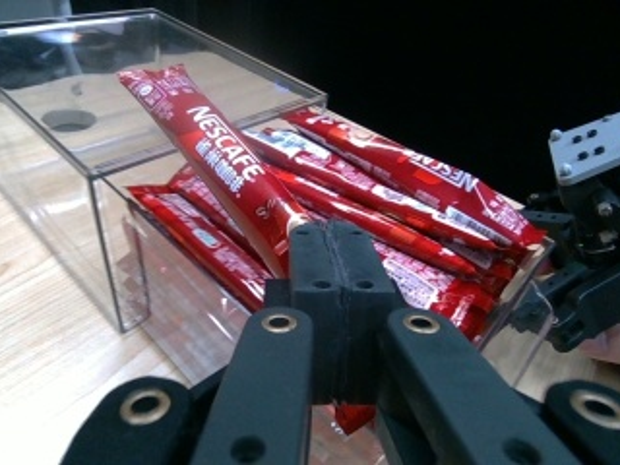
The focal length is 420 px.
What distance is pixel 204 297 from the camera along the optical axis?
16.8 cm

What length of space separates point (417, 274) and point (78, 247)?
0.172 meters

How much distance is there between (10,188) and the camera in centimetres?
27.4

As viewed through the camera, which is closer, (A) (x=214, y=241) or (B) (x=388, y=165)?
(A) (x=214, y=241)

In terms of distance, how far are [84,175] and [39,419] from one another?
0.398 feet

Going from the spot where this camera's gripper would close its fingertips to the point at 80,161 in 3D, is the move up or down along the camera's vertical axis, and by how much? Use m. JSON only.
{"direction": "up", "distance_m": 0.037}

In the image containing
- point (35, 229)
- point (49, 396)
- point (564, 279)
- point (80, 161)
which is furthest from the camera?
point (35, 229)

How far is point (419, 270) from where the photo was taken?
17.5cm

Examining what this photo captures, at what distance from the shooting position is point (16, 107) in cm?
19.4

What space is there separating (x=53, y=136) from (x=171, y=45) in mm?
170

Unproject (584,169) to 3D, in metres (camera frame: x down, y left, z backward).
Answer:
(-0.031, -0.133, -0.212)

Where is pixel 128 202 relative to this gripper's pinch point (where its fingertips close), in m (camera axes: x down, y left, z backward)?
(-0.021, 0.083, -0.068)

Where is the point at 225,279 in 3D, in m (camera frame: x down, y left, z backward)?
(0.018, 0.032, -0.159)

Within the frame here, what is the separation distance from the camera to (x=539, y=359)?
278 millimetres

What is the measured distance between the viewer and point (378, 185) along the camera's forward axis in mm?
201

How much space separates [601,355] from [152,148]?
26.5 centimetres

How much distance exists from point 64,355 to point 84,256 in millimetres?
54

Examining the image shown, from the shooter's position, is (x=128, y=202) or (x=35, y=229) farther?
(x=35, y=229)

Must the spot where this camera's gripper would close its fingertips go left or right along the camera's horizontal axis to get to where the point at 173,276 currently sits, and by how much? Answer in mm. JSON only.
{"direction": "left", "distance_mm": 62}

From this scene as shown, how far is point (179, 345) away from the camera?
20.5 centimetres

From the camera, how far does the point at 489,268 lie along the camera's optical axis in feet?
0.587

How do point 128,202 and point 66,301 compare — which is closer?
point 128,202

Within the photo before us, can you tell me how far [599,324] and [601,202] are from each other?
66 millimetres

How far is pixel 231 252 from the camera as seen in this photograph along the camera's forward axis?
0.165 meters

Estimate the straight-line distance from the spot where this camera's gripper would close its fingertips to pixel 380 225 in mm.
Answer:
78

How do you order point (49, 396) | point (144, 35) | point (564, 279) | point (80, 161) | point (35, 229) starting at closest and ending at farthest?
1. point (80, 161)
2. point (49, 396)
3. point (564, 279)
4. point (35, 229)
5. point (144, 35)

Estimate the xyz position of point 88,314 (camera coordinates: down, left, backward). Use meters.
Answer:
(0.048, 0.130, -0.238)
